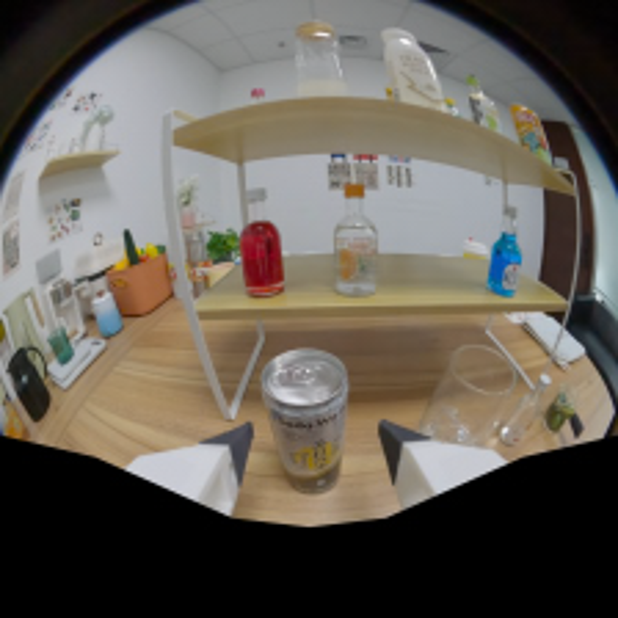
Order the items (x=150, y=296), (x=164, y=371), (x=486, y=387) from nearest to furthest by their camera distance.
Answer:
1. (x=486, y=387)
2. (x=164, y=371)
3. (x=150, y=296)

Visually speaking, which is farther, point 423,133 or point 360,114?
point 423,133

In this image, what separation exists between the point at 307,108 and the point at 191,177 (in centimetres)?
132.2

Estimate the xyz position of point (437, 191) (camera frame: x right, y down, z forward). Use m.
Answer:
(1.106, -1.029, 1.679)

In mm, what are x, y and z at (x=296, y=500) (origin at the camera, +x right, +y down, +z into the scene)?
(-12, 183, 178)

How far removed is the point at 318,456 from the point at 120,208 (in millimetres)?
1195

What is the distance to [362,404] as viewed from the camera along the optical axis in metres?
0.295

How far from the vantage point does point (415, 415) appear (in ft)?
0.871

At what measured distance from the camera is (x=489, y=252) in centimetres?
184.5

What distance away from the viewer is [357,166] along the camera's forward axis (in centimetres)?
166.7

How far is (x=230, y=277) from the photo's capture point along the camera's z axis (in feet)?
0.972

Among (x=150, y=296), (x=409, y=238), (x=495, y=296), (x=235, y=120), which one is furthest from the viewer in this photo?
(x=409, y=238)

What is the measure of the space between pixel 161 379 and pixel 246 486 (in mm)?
250

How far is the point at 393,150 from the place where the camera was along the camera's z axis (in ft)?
0.831

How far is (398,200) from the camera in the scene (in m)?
1.756

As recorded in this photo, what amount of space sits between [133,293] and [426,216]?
2.097m

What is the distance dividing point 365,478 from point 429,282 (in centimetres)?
21.7

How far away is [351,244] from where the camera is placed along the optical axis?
0.191 metres

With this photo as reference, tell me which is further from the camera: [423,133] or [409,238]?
[409,238]

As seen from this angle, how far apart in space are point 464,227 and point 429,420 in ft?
7.444

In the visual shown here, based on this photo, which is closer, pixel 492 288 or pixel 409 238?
pixel 492 288

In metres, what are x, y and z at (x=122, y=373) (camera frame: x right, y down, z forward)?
(-0.359, 0.122, 0.347)

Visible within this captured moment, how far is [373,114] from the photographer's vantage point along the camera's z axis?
136 millimetres
